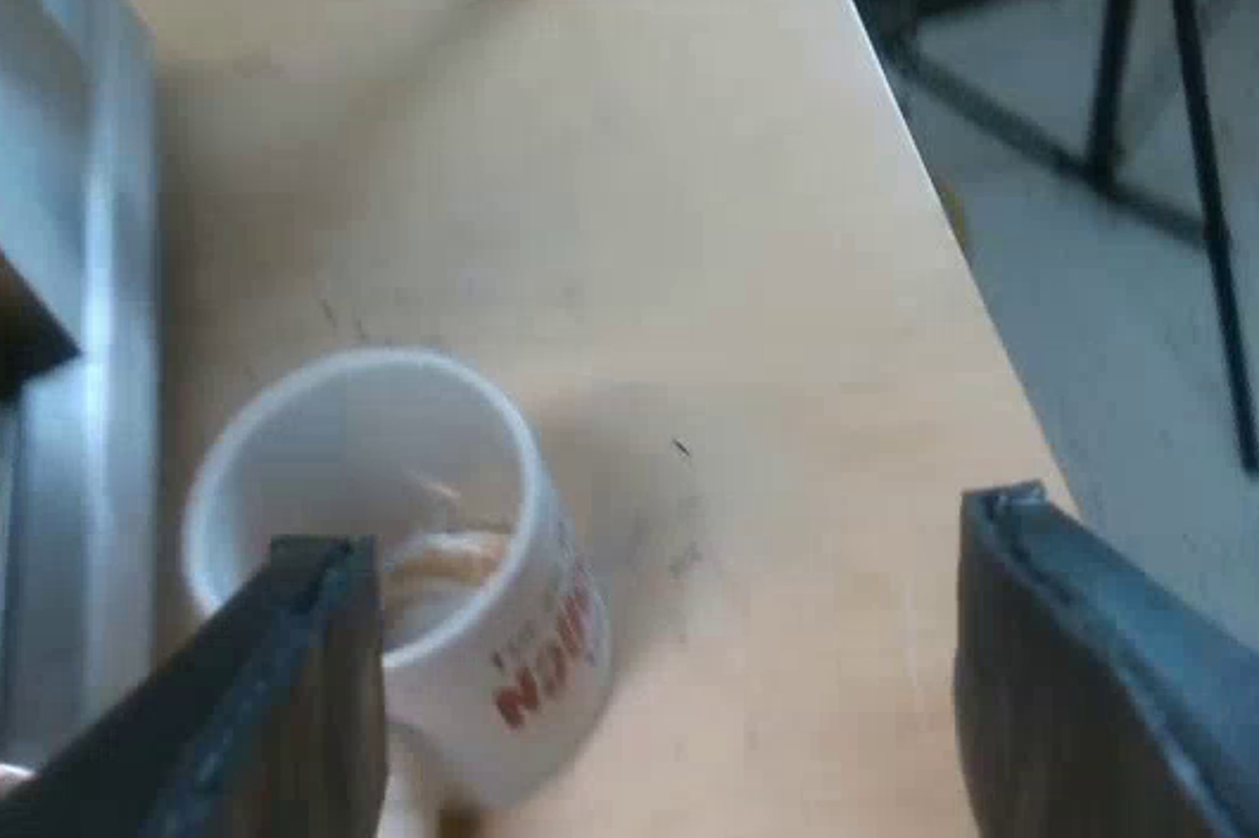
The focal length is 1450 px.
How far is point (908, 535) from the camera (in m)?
0.408
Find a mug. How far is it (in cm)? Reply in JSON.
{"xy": [519, 625], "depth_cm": 32.8}
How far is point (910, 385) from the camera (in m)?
0.436
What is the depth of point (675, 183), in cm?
49.7
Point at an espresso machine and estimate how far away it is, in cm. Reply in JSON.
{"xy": [79, 248], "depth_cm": 43.3}
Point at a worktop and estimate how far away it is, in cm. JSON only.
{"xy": [637, 174], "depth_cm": 50.2}
